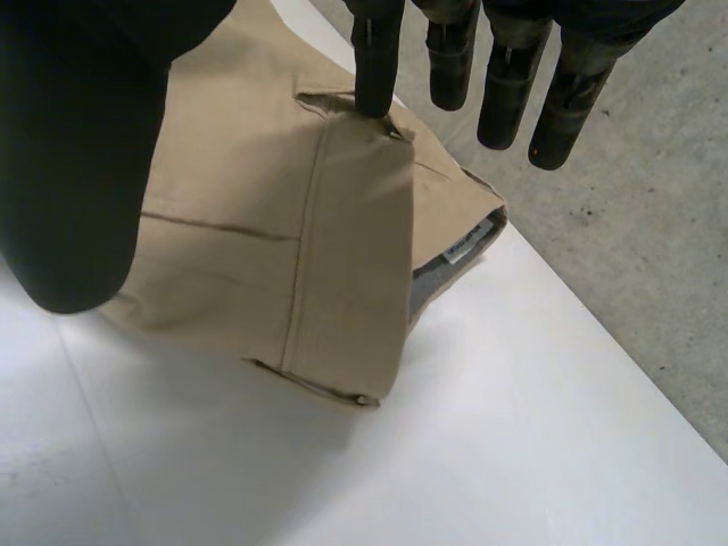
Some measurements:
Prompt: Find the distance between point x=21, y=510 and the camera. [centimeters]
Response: 11.2cm

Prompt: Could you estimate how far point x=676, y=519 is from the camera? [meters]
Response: 0.318m

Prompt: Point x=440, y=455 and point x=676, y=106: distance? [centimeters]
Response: 48.1cm

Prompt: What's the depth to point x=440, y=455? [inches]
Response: 8.4in

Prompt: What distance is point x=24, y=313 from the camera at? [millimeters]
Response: 144mm

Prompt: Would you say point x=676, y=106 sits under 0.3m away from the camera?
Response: nope

